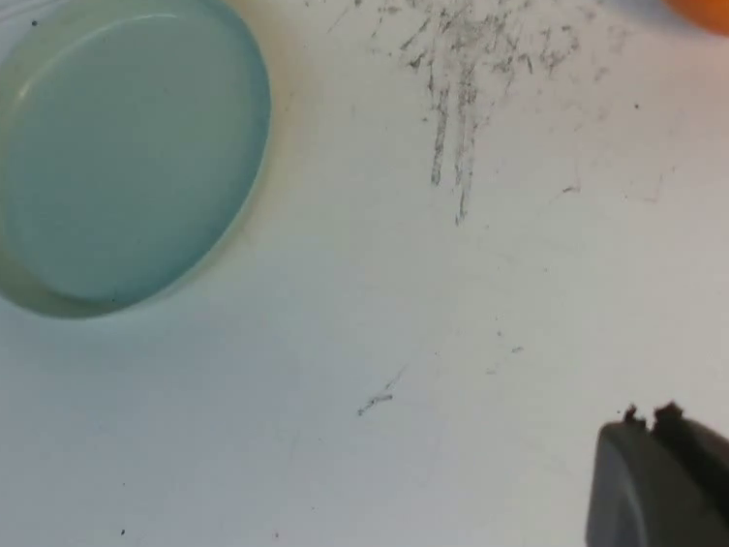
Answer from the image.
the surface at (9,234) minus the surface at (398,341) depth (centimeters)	8
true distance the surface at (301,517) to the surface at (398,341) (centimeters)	9
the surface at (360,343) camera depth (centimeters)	38
